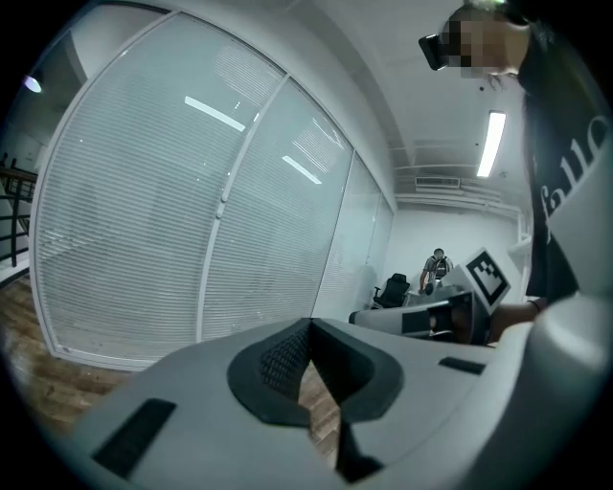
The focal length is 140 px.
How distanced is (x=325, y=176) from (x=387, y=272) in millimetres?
3162

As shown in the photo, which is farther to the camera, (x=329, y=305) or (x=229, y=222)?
(x=329, y=305)

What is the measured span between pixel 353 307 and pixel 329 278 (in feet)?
4.09

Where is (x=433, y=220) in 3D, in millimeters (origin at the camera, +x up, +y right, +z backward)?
(640, 3246, -3009)

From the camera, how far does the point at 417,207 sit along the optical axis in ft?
10.77

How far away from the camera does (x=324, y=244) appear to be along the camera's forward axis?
1524 millimetres

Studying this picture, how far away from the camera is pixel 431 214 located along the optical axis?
3.05 m

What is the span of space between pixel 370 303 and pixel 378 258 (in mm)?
1160

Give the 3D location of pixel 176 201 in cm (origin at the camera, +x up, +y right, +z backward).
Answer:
(23.5, -69.7, -59.8)

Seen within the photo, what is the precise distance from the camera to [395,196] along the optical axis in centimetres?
322.2

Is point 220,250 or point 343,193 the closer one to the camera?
point 220,250

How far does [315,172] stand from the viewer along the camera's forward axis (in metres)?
1.26

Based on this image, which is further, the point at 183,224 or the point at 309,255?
the point at 309,255

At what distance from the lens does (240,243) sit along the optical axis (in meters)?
0.90

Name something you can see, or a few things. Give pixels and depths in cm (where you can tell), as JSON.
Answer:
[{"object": "person", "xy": [437, 268]}, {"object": "chair", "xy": [398, 288], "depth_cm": 301.5}]

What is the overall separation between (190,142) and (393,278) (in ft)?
13.49

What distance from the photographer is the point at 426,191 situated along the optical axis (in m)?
2.66

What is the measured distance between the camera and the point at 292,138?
1016 millimetres
